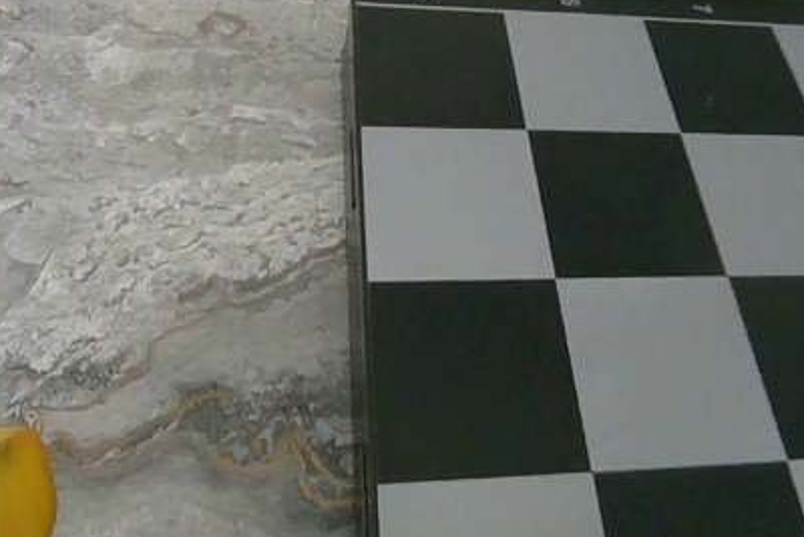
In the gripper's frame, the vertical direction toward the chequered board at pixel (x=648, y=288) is down.
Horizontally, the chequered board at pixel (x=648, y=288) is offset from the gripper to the right.
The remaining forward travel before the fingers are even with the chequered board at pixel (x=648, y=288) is 69 millimetres.
